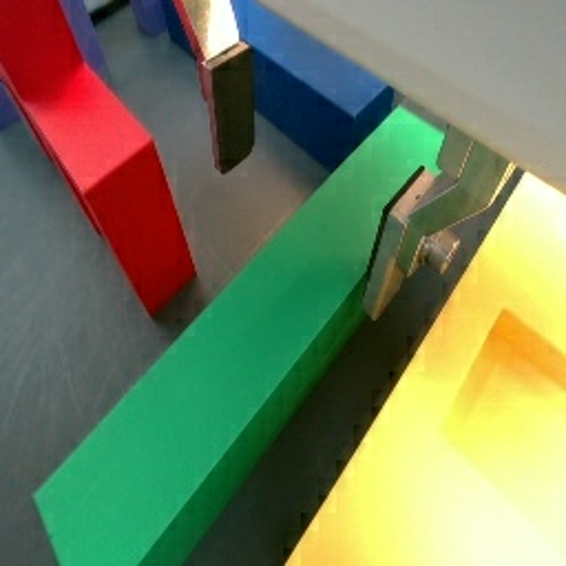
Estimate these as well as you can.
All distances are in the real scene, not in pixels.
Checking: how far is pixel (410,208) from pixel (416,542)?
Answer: 6.9 cm
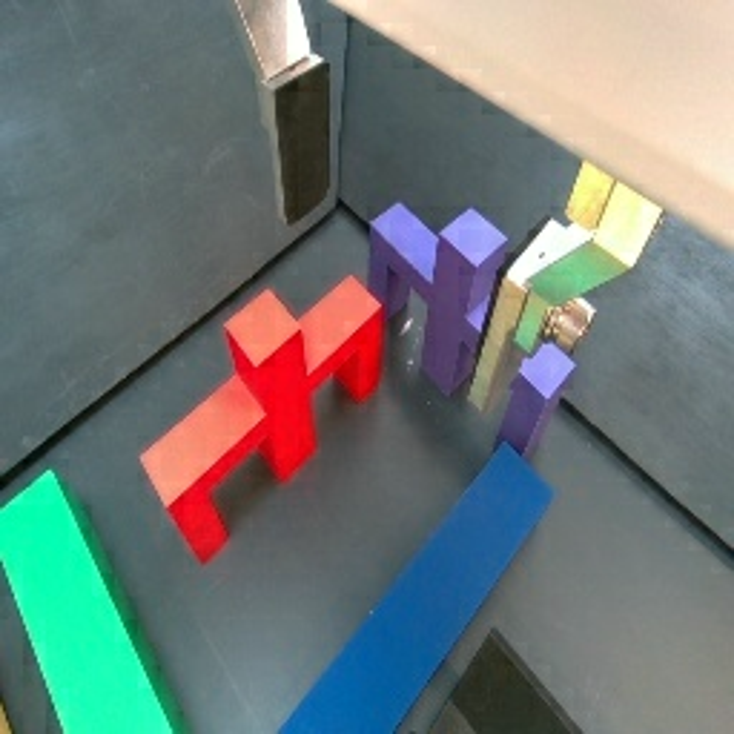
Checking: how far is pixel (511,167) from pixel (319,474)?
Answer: 22.9 cm
